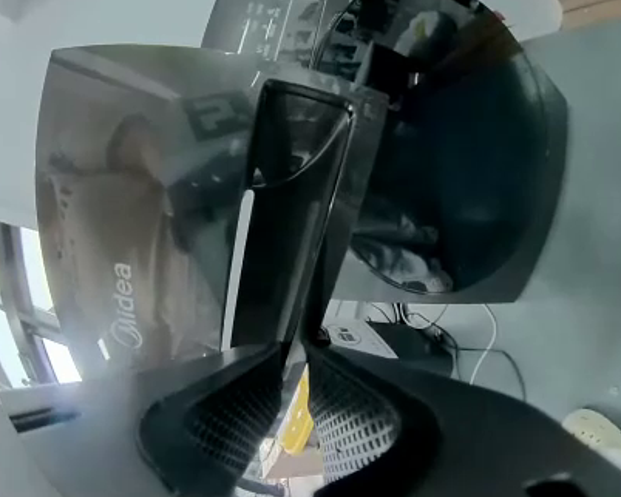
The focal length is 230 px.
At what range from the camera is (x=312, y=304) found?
0.347ft

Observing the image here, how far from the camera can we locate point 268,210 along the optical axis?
0.097m

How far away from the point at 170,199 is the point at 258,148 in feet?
0.154

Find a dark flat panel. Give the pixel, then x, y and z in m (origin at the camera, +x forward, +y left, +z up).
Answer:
(298, 212), at (0.097, 0.005, 0.015)

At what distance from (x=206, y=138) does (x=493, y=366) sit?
85.7cm

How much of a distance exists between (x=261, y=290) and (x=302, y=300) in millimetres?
19

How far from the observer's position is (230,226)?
0.100m

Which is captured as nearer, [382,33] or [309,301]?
[309,301]

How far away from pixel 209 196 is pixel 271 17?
0.892 feet

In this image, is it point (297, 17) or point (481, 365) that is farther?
point (481, 365)

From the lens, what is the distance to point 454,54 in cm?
45.4

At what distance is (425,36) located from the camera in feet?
1.541

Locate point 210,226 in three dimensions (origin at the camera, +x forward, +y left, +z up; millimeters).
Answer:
(100, 45, 10)

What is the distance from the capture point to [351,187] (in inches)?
3.69

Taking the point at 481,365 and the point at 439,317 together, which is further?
the point at 439,317

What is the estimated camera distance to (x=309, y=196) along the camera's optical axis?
95 millimetres

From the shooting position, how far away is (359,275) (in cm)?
38.6

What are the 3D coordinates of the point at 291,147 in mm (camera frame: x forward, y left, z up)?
(91, 8, 42)
